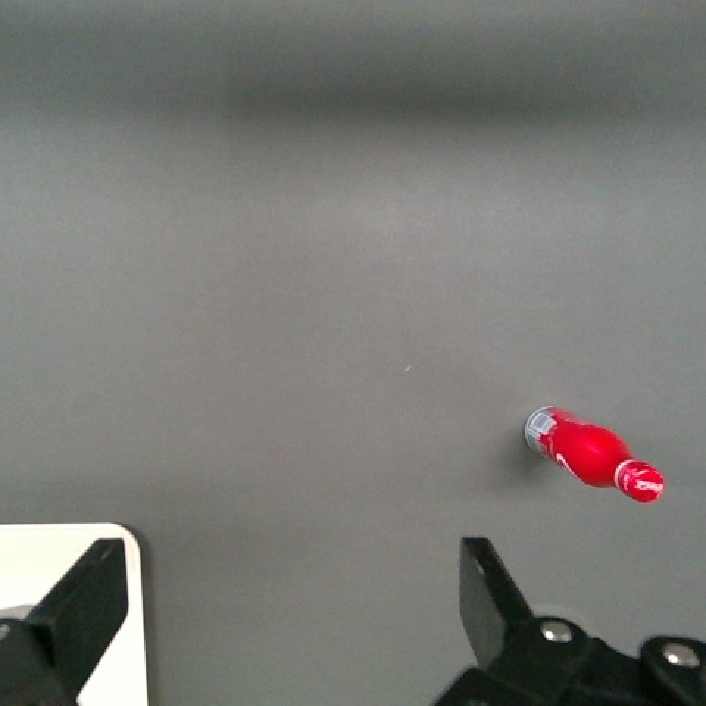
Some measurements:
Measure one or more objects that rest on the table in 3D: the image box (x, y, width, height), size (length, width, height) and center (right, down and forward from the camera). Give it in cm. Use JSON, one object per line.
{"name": "red bottle", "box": [525, 406, 140, 97], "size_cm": [4.4, 4.0, 18.9], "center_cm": [20.1, 8.2, 51.9]}

